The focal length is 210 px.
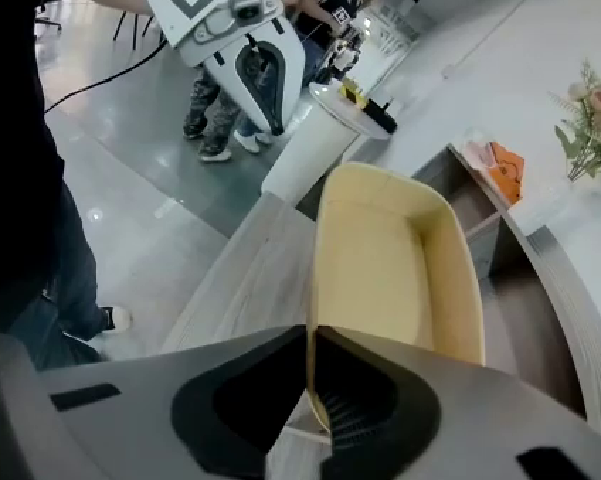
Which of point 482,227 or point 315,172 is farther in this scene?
point 315,172

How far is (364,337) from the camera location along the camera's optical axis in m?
0.095

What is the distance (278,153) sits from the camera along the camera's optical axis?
1.760 meters

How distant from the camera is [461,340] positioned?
0.420 ft

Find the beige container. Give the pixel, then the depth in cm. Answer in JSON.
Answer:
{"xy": [396, 266], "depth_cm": 16.5}

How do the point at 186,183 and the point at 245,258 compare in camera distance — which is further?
the point at 186,183

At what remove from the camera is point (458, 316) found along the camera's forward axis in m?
0.135

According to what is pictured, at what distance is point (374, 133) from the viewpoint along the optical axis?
1.030 m

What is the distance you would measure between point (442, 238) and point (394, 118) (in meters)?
1.667

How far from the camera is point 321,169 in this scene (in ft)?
3.921

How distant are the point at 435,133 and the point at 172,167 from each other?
1.436m

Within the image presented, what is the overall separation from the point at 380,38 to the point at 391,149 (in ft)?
13.453

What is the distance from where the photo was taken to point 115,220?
1.023m

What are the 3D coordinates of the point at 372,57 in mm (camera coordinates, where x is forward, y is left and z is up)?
(3313, -1396, 3670)

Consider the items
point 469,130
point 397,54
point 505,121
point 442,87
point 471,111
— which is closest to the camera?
point 469,130

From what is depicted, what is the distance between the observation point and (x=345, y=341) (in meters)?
0.091

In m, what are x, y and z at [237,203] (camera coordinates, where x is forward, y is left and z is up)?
(1.284, 0.389, 0.224)

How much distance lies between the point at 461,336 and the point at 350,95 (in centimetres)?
146.5
